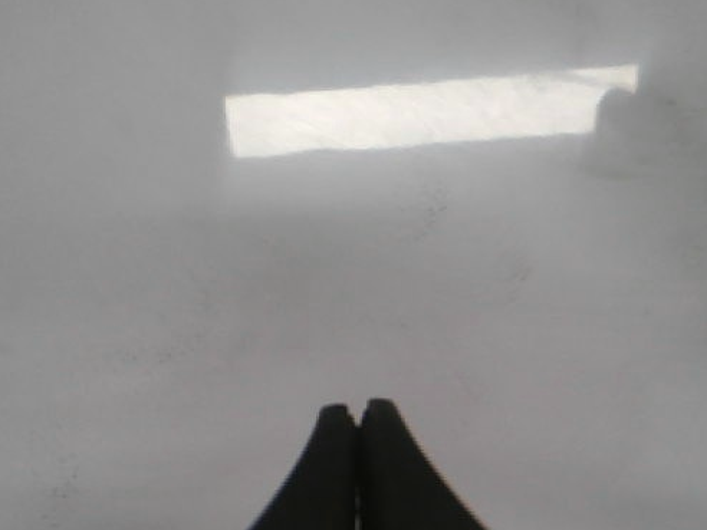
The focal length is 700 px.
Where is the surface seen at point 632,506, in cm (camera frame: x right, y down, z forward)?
(6.4, 5.5, 16.1)

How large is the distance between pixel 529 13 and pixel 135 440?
0.484ft

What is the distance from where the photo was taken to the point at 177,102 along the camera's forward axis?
0.188 metres

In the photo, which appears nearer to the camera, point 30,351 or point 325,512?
point 325,512

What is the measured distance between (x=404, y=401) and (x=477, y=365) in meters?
0.020

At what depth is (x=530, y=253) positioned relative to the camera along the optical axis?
174 mm

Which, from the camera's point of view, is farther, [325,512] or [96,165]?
[96,165]

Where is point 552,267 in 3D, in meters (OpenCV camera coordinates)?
(0.049, 0.001, 0.173)

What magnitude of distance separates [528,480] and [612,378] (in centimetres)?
3.1

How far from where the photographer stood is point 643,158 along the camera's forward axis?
176 mm

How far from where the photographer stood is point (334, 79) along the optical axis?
0.187m

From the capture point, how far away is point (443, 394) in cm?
16.9

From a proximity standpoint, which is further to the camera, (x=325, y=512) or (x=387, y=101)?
(x=387, y=101)

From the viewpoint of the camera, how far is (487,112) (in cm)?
18.2

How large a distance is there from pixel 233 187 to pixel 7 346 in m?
0.069

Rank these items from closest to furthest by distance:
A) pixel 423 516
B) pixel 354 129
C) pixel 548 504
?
pixel 423 516
pixel 548 504
pixel 354 129

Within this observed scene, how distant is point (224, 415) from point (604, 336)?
94mm

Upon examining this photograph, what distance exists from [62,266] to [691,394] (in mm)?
157

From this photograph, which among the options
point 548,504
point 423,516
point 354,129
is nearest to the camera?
point 423,516

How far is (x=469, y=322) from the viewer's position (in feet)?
0.565

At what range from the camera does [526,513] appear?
0.532 feet

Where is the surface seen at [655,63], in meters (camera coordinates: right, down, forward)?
(0.077, -0.051, 0.180)

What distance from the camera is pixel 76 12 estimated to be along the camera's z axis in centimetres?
19.5
